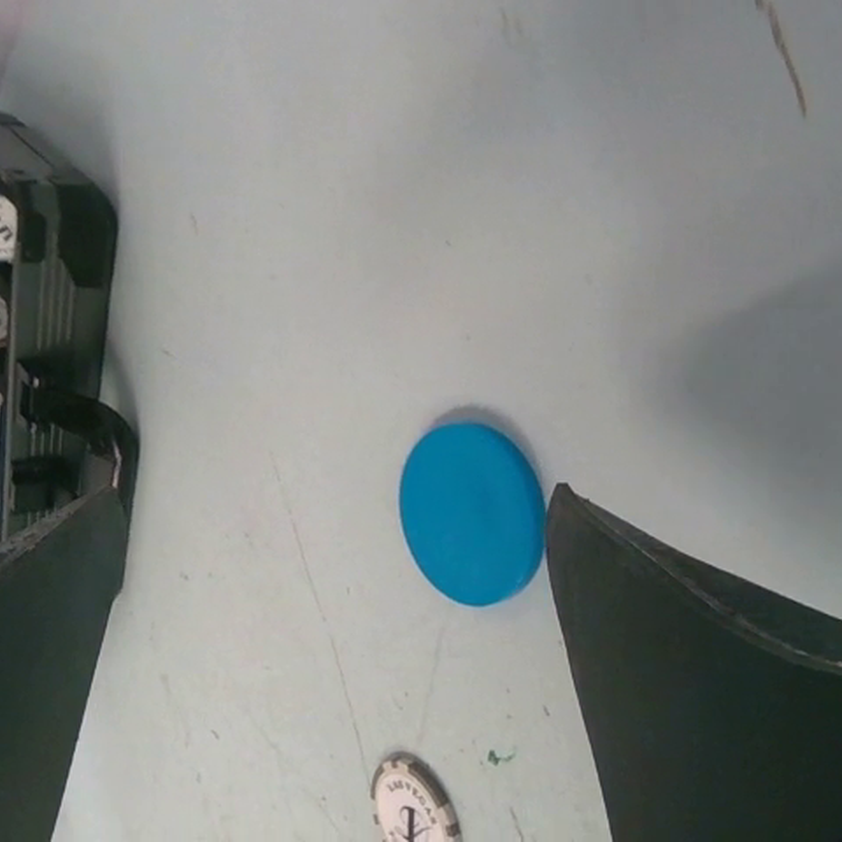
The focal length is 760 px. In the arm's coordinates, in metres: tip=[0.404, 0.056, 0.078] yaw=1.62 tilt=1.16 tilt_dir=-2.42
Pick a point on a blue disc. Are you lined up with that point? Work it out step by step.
Blue disc: at (470, 483)
Spot straight below the gripper: (548, 475)
Gap right in the picture ≈ -0.022 m
Gap up in the picture ≈ -0.005 m
Picture right, in the arm's axes = (cos(yaw), sin(yaw)) = (cos(1.62), sin(1.62)) = (-0.049, 0.999)
Picture up, in the arm's axes = (-sin(yaw), cos(yaw)) = (-0.999, -0.049)
Move = gap right × picture right + gap up × picture up = -0.022 × (-0.049, 0.999) + (-0.005) × (-0.999, -0.049) = (0.006, -0.022) m
Target = tip + move = (0.404, 0.056) + (0.006, -0.022) = (0.410, 0.034) m
Length of the move = √(0.006² + (-0.022)²) = 0.023 m
Lined up (within 0.02 m)? 0.023 ≥ 0.02, so no
